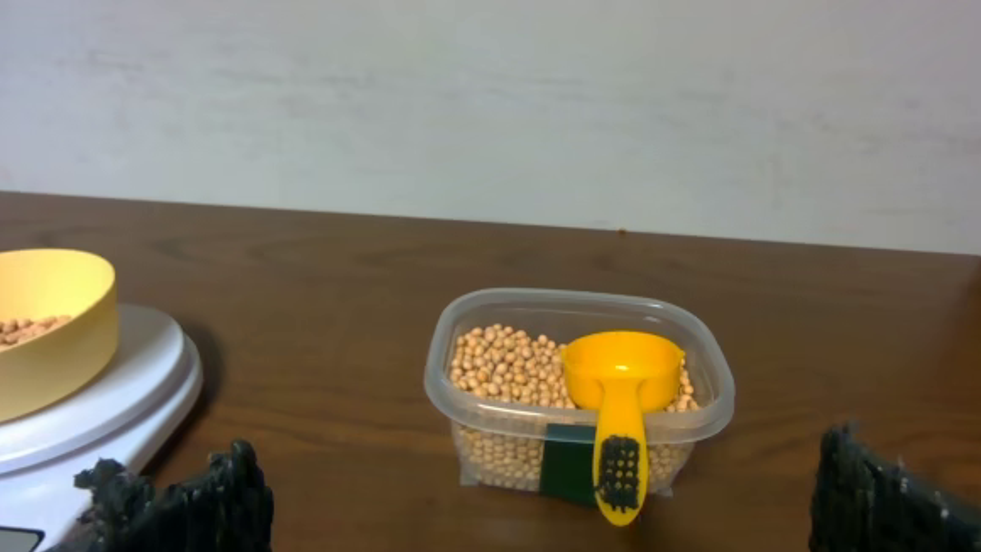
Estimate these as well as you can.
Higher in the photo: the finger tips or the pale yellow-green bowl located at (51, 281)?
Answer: the pale yellow-green bowl located at (51, 281)
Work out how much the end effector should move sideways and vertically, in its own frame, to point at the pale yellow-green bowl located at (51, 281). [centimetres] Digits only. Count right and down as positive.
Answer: -29.3, 5.5
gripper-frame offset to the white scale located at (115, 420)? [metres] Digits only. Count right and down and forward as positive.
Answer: -0.219, 0.104, 0.161
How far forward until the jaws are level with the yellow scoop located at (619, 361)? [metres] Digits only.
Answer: 0.203
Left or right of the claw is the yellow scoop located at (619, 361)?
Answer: right
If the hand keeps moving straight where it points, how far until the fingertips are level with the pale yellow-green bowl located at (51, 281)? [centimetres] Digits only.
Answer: 23.2
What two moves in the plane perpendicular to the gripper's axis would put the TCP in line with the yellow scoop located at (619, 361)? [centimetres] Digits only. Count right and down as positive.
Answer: 5.1, 9.2
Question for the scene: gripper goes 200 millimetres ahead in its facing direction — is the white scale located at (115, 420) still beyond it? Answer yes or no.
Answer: no
